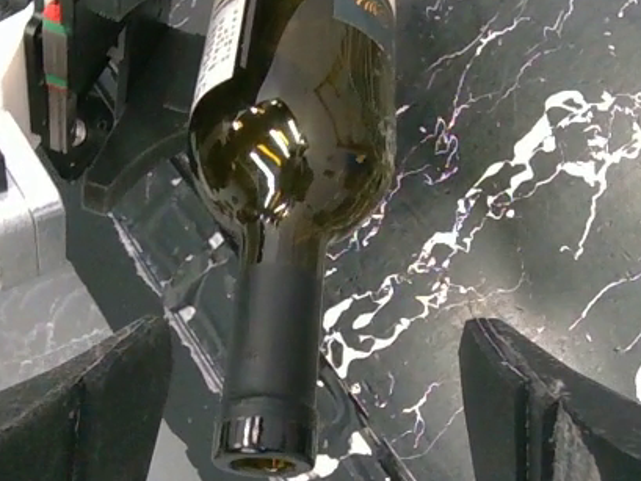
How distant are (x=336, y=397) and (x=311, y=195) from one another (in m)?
0.240

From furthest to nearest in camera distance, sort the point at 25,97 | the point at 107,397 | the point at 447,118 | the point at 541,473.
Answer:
the point at 447,118
the point at 25,97
the point at 107,397
the point at 541,473

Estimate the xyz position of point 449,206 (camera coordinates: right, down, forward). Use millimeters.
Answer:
(75, -20, 395)

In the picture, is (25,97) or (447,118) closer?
(25,97)

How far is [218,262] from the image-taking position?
46.8 centimetres

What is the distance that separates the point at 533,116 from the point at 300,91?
0.197 metres

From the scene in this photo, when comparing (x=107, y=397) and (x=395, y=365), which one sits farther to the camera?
(x=395, y=365)

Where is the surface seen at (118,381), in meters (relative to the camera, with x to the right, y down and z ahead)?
(-0.034, 0.024, 0.117)

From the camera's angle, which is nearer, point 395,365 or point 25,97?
point 25,97

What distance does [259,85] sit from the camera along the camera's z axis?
0.737 ft

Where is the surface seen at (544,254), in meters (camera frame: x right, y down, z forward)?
(0.124, 0.008, 0.370)

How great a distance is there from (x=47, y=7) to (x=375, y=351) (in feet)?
0.907

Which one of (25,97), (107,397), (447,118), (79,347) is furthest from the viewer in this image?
(79,347)

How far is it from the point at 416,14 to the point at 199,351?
0.860ft

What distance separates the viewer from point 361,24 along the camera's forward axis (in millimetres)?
237

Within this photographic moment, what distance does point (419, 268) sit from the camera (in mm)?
403

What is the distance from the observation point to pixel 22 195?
0.620 ft

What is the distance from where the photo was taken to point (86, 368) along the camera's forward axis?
4.28 inches

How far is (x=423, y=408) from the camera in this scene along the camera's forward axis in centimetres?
40.1

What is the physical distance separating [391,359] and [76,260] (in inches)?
10.25

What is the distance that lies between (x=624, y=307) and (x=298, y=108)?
227mm

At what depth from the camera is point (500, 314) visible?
0.381 metres

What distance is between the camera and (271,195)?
8.55 inches
